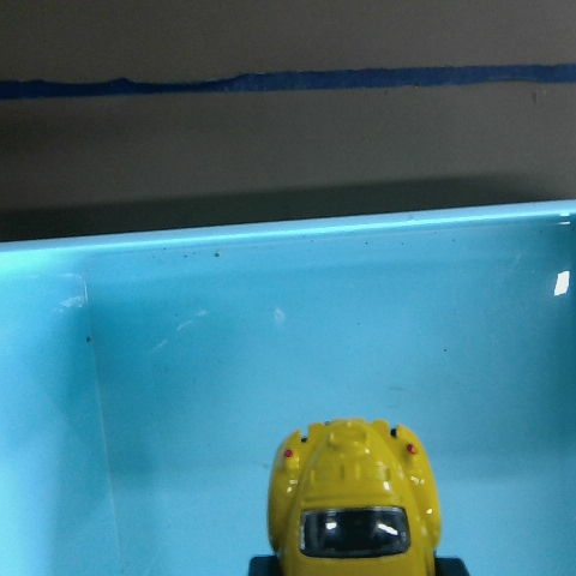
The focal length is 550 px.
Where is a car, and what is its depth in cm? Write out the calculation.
Pixel: (352, 486)
Opposite edges: (269, 497), (437, 497)
Size in the image = 437 - 269 = 168 px
Real size: about 4.5 cm
Depth = focal length * real size / size in the image = 550 * 4.5 / 168 = 14.7 cm
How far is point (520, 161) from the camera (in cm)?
29.6
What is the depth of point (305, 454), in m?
0.153
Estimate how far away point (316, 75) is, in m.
0.294
